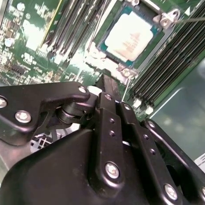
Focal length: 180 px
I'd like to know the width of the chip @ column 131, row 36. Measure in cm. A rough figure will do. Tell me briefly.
I'd put it at 4 cm.
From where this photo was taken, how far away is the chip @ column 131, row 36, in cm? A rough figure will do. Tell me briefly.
It's roughly 19 cm from the lens.
